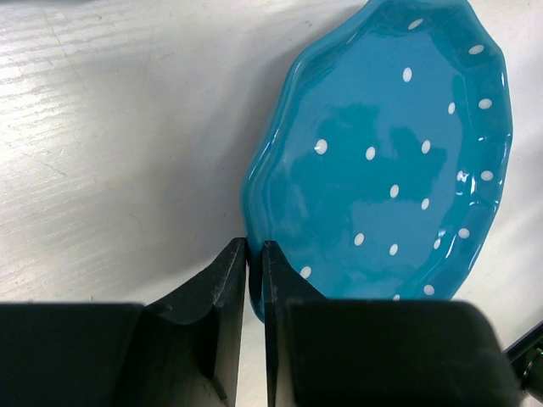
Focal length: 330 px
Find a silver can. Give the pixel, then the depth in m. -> I don't see a silver can.
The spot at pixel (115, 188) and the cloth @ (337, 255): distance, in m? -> No cloth in view, so I can't say.
